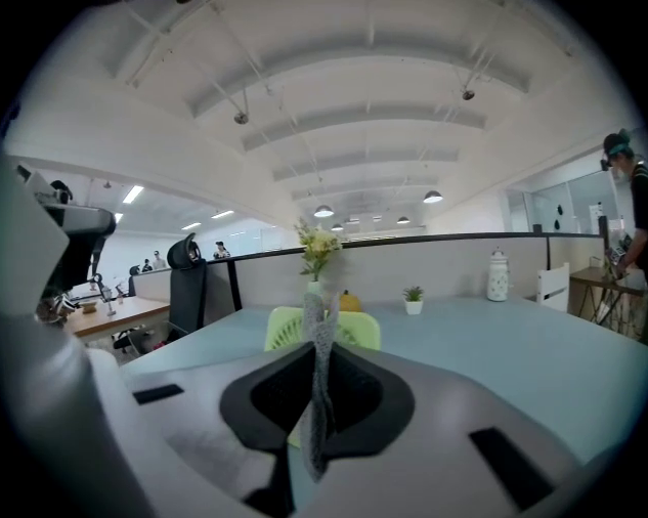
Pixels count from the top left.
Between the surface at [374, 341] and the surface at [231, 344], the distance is 40.4 cm.
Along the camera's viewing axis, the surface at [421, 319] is 38.8 cm out.
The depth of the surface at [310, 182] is 464.4 cm.
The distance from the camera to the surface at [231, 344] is 35.0 cm.
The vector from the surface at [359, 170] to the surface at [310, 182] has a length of 157.5 cm.
